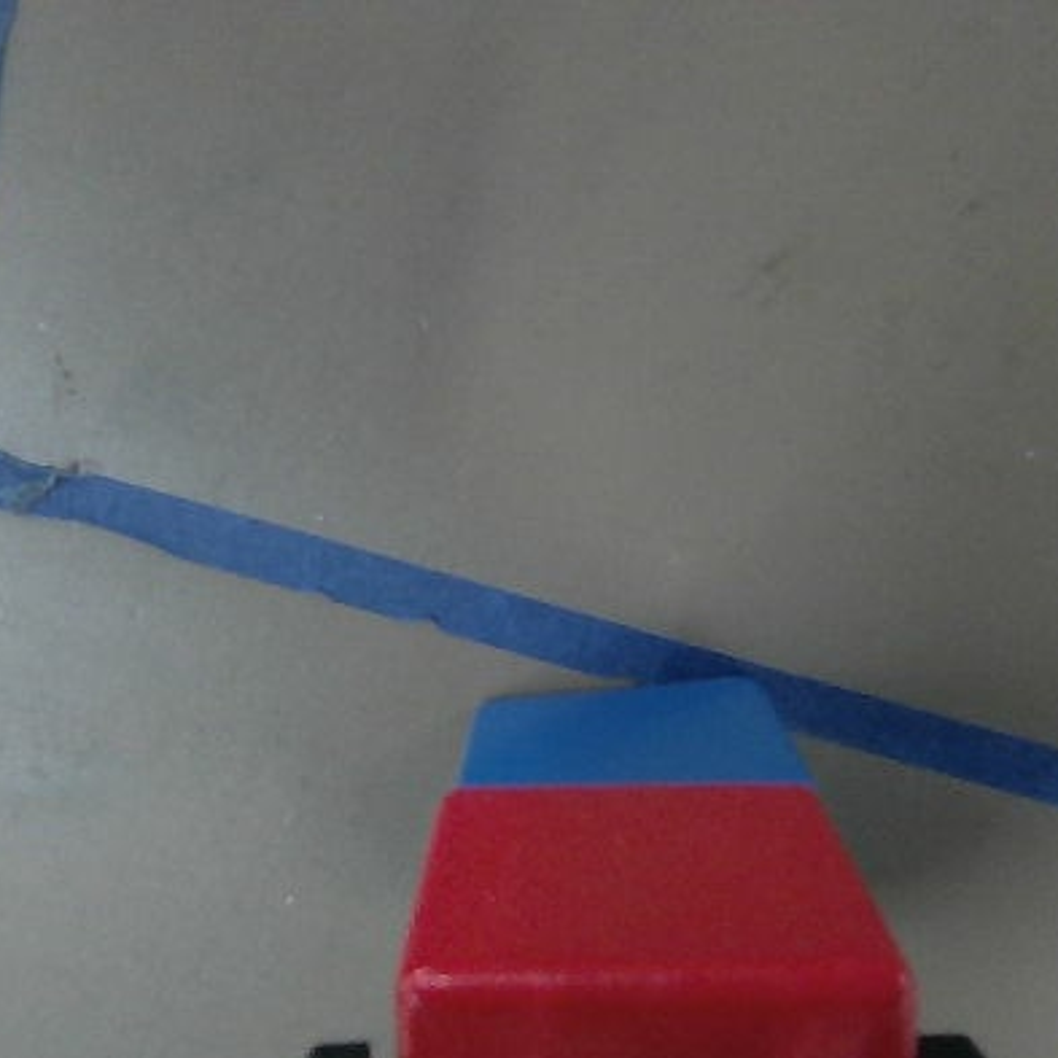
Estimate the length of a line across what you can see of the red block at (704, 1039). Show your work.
Real span ≈ 4.8 cm
Edge pixels: (402, 1039), (911, 1039)
Span in the image = 911 - 402 = 509 px
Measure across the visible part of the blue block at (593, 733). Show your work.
Real span ≈ 4.8 cm
Edge pixels: (472, 734), (784, 732)
Span in the image = sqrt((784 - 472)^2 + (734 - 732)^2) = 312 px
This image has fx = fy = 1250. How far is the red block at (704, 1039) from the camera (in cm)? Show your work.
Depth = focal length * real span / span in the image = 1250 * 4.8 / 509 = 11.8 cm
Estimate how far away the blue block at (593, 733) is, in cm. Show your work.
Depth = focal length * real span / span in the image = 1250 * 4.8 / 312 = 19.2 cm
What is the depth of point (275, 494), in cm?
20.4
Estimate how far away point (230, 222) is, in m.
0.193
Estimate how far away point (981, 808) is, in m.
0.216
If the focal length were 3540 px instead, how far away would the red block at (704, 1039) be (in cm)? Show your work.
Depth = focal length * real span / span in the image = 3540 * 4.8 / 509 = 33.4 cm
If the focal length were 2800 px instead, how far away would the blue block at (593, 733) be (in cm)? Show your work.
Depth = focal length * real span / span in the image = 2800 * 4.8 / 312 = 43.1 cm
